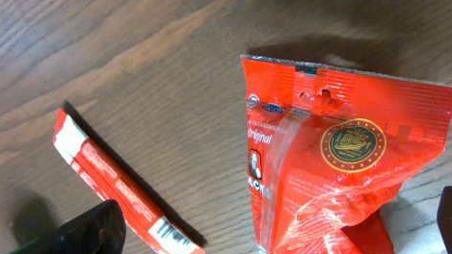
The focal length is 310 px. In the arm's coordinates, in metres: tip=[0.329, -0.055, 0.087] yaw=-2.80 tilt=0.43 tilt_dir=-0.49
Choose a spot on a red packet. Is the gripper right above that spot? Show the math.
Red packet: at (98, 170)
Spot straight below the gripper: (300, 177)
Offset right in the picture ≈ -0.166 m
Offset up in the picture ≈ -0.030 m, after correcting for the viewing angle (in raw pixels, the point is above the landing spot)
Picture right, in the arm's axes = (cos(yaw), sin(yaw)) = (cos(-2.80), sin(-2.80)) = (-0.942, -0.335)
Picture up, in the arm's axes = (-sin(yaw), cos(yaw)) = (0.335, -0.942)
Move = offset right × picture right + offset up × picture up = -0.166 × (-0.942, -0.335) + (-0.030) × (0.335, -0.942) = (0.146, 0.084) m
Goal = tip + move = (0.329, -0.055) + (0.146, 0.084) = (0.475, 0.029) m
Distance to move = √(0.146² + 0.084²) = 0.168 m
Lined up (within 0.02 m)? 0.168 ≥ 0.02, so no
